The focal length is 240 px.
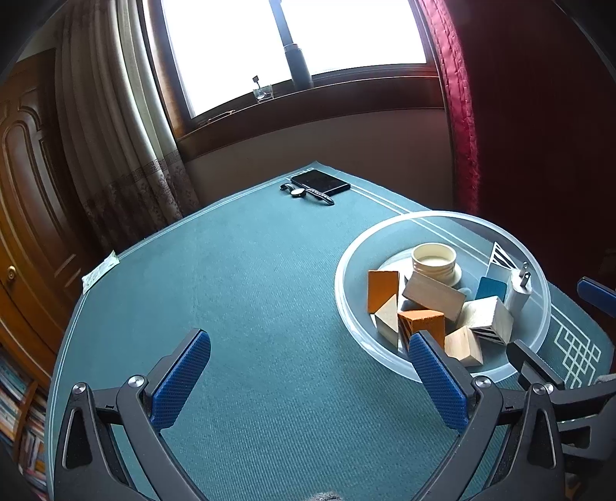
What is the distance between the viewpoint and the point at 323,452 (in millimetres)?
132

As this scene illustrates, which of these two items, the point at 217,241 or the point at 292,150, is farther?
the point at 292,150

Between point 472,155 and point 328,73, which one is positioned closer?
point 472,155

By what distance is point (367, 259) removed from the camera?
26.6cm

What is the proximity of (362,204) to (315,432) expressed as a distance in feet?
1.163

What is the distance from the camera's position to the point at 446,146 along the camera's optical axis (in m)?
0.623

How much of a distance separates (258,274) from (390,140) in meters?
0.638

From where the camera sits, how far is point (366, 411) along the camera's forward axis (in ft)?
0.496

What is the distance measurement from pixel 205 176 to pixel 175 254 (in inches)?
23.29

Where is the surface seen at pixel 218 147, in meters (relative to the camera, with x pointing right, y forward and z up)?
(-0.349, 0.794, 0.439)

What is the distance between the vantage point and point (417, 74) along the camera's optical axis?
1.852ft

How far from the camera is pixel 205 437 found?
0.151 metres

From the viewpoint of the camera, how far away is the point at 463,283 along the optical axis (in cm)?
21.7

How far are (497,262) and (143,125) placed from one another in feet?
3.643

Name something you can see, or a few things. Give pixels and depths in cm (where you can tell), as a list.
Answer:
- clear bowl [346,292]
- table [250,288]: 29.5 cm
- window [293,50]

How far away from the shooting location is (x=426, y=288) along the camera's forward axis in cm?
20.0

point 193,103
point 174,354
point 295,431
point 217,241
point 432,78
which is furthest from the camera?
point 193,103

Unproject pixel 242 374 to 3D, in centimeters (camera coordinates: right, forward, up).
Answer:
(-6.2, 20.0, -10.7)
